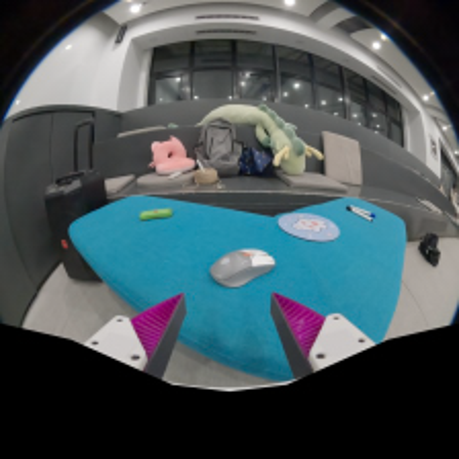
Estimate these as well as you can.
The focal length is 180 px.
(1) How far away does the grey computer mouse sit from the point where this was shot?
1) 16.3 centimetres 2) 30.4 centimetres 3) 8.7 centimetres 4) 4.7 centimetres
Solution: 2) 30.4 centimetres
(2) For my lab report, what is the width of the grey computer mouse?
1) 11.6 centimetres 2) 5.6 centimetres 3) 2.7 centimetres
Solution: 2) 5.6 centimetres
